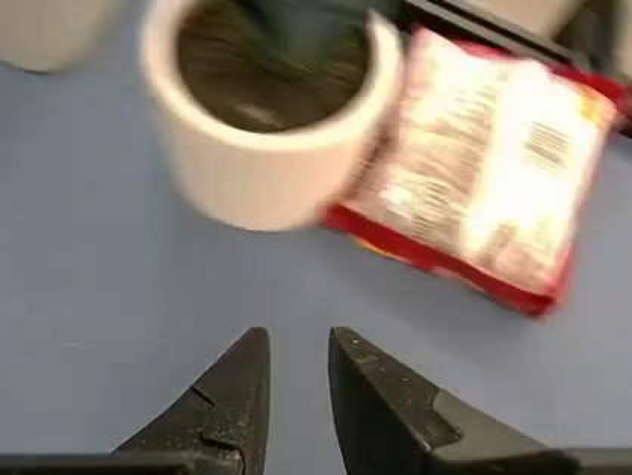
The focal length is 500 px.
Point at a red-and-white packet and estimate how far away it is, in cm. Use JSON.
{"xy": [463, 203], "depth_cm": 21.6}
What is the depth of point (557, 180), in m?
0.219
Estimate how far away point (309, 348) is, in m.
0.235
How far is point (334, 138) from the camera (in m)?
0.181
